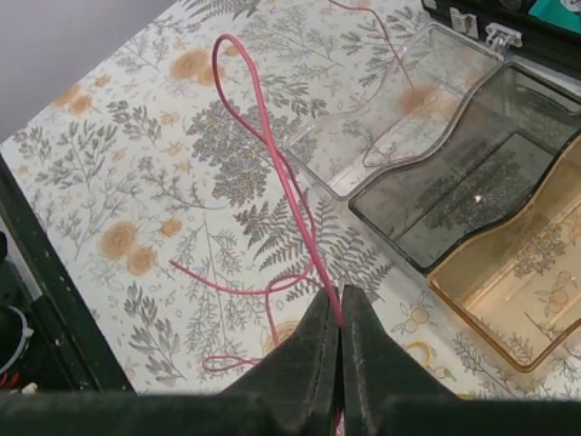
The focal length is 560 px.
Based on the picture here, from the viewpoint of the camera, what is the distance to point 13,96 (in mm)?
723

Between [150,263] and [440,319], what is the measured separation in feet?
0.862

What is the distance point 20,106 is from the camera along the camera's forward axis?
0.735 metres

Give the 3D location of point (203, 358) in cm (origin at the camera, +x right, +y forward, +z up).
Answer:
(-6.6, 43.9, -10.8)

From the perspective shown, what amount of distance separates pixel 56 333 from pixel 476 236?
378 mm

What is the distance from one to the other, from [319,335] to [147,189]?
0.479 m

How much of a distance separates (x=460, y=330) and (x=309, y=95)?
27.8 cm

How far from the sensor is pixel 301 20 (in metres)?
0.605

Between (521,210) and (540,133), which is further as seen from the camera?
(540,133)

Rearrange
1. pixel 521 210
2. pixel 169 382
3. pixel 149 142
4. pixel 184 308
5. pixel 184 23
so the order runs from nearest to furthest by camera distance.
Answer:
1. pixel 521 210
2. pixel 169 382
3. pixel 184 308
4. pixel 149 142
5. pixel 184 23

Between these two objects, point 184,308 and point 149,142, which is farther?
point 149,142

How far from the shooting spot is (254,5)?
65.3 centimetres

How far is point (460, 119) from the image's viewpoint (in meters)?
0.396

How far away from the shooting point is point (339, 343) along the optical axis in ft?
0.334

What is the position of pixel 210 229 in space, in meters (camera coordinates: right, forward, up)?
(-0.069, 0.503, -0.010)

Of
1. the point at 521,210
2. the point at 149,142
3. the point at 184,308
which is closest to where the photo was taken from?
the point at 521,210

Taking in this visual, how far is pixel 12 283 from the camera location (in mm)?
557

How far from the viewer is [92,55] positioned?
2.456 feet

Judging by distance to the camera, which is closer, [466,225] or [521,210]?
[521,210]

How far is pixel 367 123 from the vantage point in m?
0.496

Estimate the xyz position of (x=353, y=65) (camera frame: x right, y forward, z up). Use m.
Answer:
(0.061, 0.541, 0.147)

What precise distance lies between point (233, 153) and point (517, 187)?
10.34 inches

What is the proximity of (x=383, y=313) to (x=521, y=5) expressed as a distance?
0.953ft
